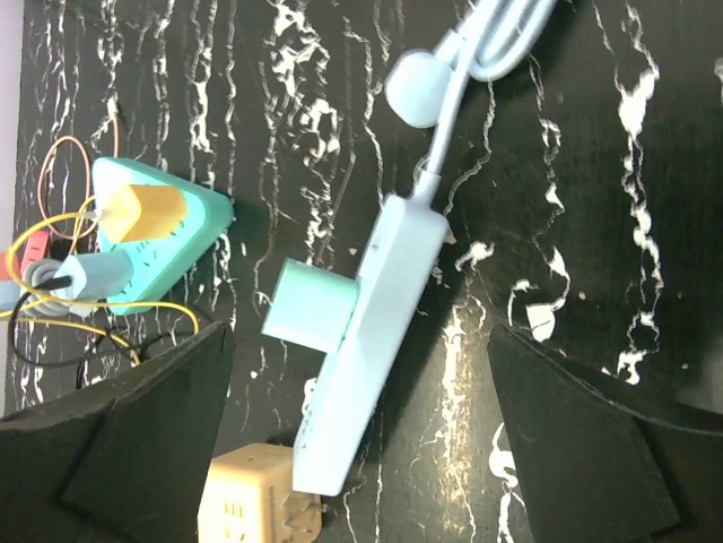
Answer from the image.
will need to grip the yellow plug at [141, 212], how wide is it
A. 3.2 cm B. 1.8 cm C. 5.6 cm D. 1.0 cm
C
